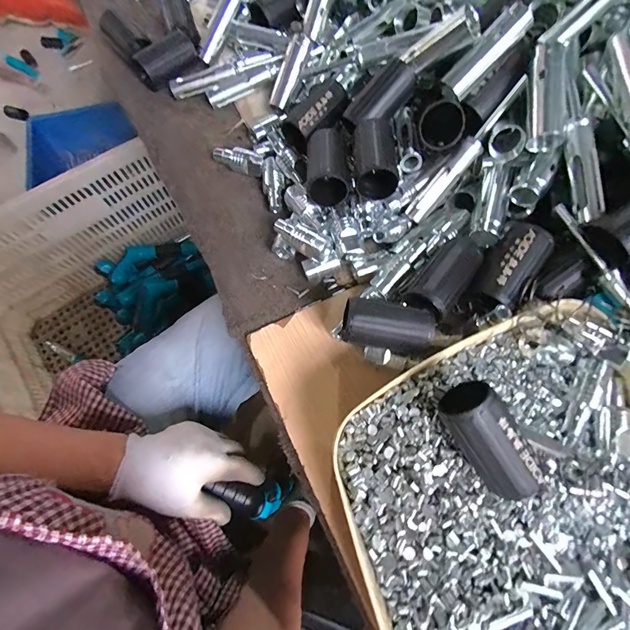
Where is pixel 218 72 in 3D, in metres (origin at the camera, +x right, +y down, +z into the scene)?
(-0.101, -0.253, 0.360)

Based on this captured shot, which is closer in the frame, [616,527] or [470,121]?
[616,527]

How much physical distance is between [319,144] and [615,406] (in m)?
0.292

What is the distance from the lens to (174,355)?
16.89 inches

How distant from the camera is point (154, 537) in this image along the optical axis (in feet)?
0.981

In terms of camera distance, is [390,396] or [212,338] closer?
[390,396]

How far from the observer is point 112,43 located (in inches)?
15.51

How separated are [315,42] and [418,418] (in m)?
0.381

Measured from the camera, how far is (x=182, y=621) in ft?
0.769

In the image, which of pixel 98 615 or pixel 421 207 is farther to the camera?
pixel 421 207

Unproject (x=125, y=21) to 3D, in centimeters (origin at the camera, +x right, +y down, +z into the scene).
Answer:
(-22.2, -34.4, 40.3)

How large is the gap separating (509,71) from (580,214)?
0.415ft

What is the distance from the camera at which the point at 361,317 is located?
23.8cm

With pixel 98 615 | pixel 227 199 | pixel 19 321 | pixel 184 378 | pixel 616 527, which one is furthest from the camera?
pixel 19 321

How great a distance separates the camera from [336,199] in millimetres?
285

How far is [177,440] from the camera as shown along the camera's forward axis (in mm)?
354

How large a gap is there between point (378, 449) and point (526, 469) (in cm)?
8.1

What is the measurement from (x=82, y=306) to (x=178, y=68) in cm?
73.4

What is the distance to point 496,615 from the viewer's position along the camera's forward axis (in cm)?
19.7

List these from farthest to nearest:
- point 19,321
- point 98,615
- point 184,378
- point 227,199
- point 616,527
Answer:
point 19,321
point 184,378
point 227,199
point 616,527
point 98,615

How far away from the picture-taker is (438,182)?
29.2 cm

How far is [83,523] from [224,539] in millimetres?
224

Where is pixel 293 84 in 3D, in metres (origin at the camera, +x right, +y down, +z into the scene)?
(-0.022, -0.235, 0.352)
